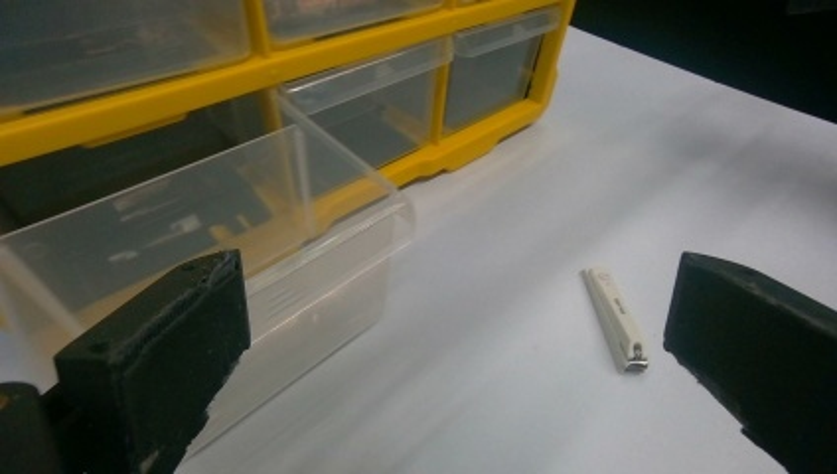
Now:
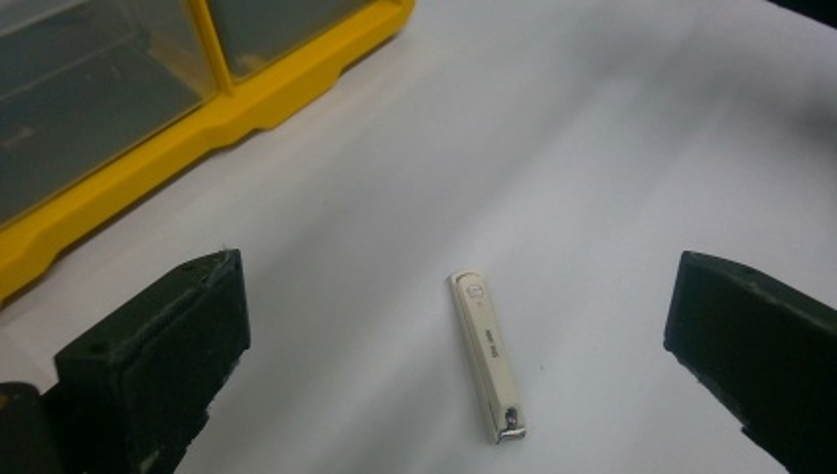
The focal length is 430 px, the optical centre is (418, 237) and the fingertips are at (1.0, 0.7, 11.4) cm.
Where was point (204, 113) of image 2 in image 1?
[419, 153]
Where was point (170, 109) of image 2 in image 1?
[398, 149]
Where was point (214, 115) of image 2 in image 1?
[426, 155]
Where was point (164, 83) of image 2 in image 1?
[393, 135]
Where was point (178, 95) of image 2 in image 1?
[403, 142]
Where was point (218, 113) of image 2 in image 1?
[428, 154]
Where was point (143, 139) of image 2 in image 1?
[383, 164]
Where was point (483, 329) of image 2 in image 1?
[612, 298]
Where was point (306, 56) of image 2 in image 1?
[480, 128]
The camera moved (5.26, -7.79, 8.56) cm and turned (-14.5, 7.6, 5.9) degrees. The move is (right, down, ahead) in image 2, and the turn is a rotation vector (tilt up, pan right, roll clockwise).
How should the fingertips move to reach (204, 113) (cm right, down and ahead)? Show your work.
Same point in image 1: (419, 153)
Lens distortion: small
Corrected for the turn = (419, 153) rotated by (14.5, -7.6, -5.9) degrees = (343, 33)
Shift in x = 343 - 204 = 139 px
Pixels from centre = 343 - 418 = -75 px
Depth = (focal length * move right - pixels from centre * move ahead) / shift = (430 * 5.26 - (-75) * 8.56) / 139 = (2261.8 - (-642)) / 139 = 2903.8 / 139 = 20.9 cm
Right of the camera = (x - centre x) * depth / focal length = (204 - 418) * 20.9 / 430 = -10.4 cm
Down from the camera = (y - centre y) * depth / focal length = (113 - 237) * 20.9 / 430 = -6.0 cm
Offset = (right, down, depth) - fingertips = (-10.4, -6.0, 20.9) - (1.0, 0.7, 11.4) = (-11.4, -6.7, 9.5) cm
Between the fingers? no
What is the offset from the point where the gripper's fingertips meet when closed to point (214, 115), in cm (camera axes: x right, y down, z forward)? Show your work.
Same point in image 1: (426, 155)
Lens distortion: small
Corrected for the turn = (426, 155) rotated by (14.5, -7.6, -5.9) degrees = (351, 35)
Shift in x = 351 - 214 = 137 px
Pixels from centre = 351 - 418 = -67 px
Depth = (focal length * move right - pixels from centre * move ahead) / shift = (430 * 5.26 - (-67) * 8.56) / 137 = (2261.8 - (-573.52)) / 137 = 2835.32 / 137 = 20.7 cm
Right of the camera = (x - centre x) * depth / focal length = (214 - 418) * 20.7 / 430 = -9.8 cm
Down from the camera = (y - centre y) * depth / focal length = (115 - 237) * 20.7 / 430 = -5.9 cm
Offset = (right, down, depth) - fingertips = (-9.8, -5.9, 20.7) - (1.0, 0.7, 11.4) = (-10.8, -6.6, 9.3) cm
Between the fingers? no
